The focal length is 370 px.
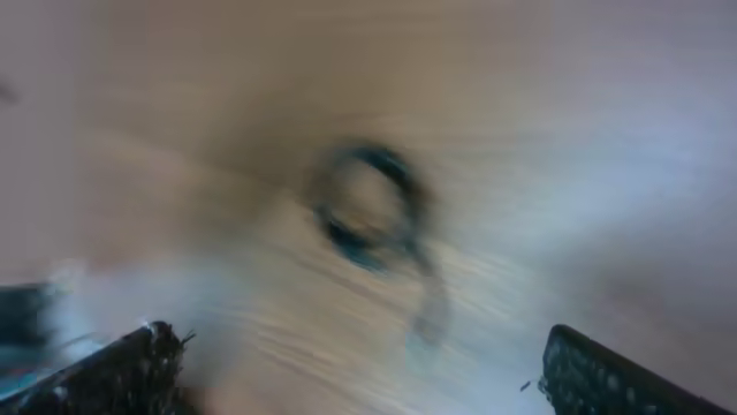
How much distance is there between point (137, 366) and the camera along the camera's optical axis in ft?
0.26

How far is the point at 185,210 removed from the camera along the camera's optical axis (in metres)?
0.61

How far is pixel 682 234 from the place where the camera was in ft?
0.84

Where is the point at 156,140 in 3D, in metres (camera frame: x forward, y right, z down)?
(0.681, -0.384, -0.120)

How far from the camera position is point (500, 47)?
334 millimetres

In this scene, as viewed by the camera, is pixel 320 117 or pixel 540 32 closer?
pixel 540 32

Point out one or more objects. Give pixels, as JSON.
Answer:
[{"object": "cables", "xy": [369, 213]}]

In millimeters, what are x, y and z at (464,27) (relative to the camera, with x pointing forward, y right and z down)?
(354, 95, -170)

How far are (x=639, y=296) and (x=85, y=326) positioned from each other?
1.02m

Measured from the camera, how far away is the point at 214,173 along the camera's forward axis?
57.1 cm

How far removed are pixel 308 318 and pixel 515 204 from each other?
10.74 inches

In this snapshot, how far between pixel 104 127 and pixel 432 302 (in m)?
0.83

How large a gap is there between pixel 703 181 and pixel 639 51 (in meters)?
0.10

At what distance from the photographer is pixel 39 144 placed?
801 mm

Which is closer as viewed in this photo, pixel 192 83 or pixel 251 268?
pixel 251 268

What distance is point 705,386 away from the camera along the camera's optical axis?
9.71 inches

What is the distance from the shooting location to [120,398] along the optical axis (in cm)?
7.4
